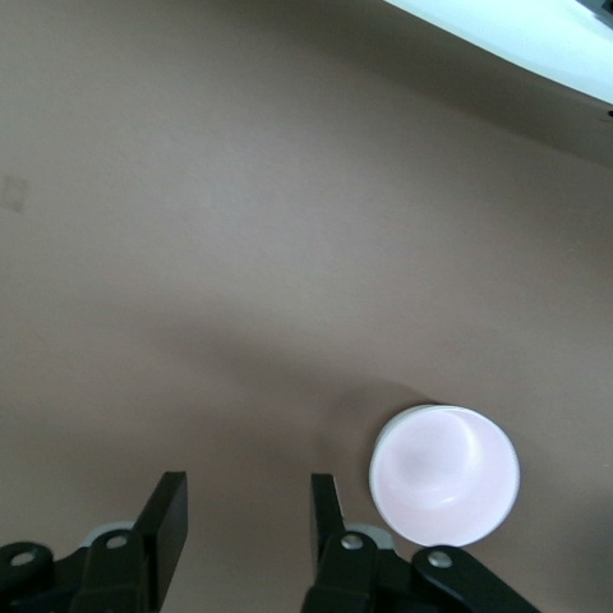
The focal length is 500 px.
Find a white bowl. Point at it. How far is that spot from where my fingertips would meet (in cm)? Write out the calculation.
Where the fingertips would meet: at (247, 499), depth ~ 16.4 cm
White bowl: at (443, 462), depth ~ 43.9 cm
Forward = object depth - fingertip depth = 43.9 - 16.4 = 27.5 cm
Right of the fingertips ~ 15.7 cm
Down from the fingertips ~ 7.2 cm
Straight-line distance = sqrt(forward**2 + right**2 + down**2) = sqrt(27.5**2 + 15.7**2 + 7.2**2) = 32.5 cm
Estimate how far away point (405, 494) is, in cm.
43.3
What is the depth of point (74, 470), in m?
0.450
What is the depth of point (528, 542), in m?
0.456
